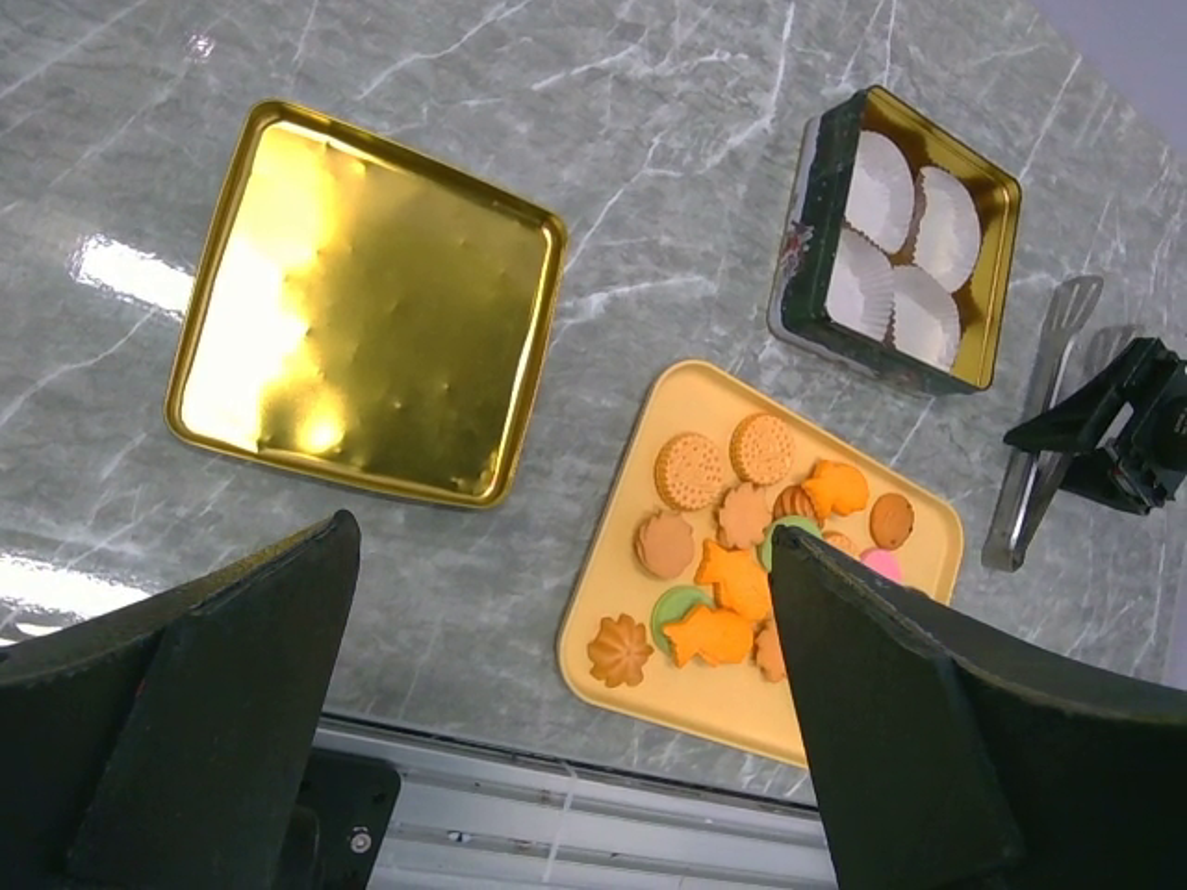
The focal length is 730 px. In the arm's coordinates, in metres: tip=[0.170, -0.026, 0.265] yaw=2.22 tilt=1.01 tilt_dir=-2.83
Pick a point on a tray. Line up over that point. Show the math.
Tray: pixel (364, 332)
Where the gripper would land: (351, 501)
Offset right in the image ≈ 0.004 m
Offset up in the image ≈ 0.089 m
Image right, in the arm's axes = (cos(yaw), sin(yaw)) = (cos(2.22), sin(2.22)) = (-0.605, 0.797)
Image up, in the arm's axes = (-sin(yaw), cos(yaw)) = (-0.797, -0.605)
Move = offset right · image right + offset up · image up = 0.004 · (-0.605, 0.797) + 0.089 · (-0.797, -0.605) = (-0.073, -0.051) m
New position = tip + move = (0.170, -0.026) + (-0.073, -0.051) = (0.097, -0.077) m
Distance to move = √((-0.073)² + (-0.051)²) = 0.089 m
Lined up before moving (within 0.02 m)? 0.089 ≥ 0.02, so no
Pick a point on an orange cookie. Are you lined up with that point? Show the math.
Orange cookie: pixel (690, 468)
Where the gripper would land: (351, 501)
Offset right in the image ≈ 0.201 m
Offset up in the image ≈ 0.021 m
Image right, in the arm's axes = (cos(yaw), sin(yaw)) = (cos(2.22), sin(2.22)) = (-0.605, 0.797)
Image up, in the arm's axes = (-sin(yaw), cos(yaw)) = (-0.797, -0.605)
Move = offset right · image right + offset up · image up = 0.201 · (-0.605, 0.797) + 0.021 · (-0.797, -0.605) = (-0.138, 0.147) m
New position = tip + move = (0.170, -0.026) + (-0.138, 0.147) = (0.032, 0.121) m
Distance to move = √((-0.138)² + 0.147²) = 0.202 m
Lined up (within 0.02 m)? 0.202 ≥ 0.02, so no
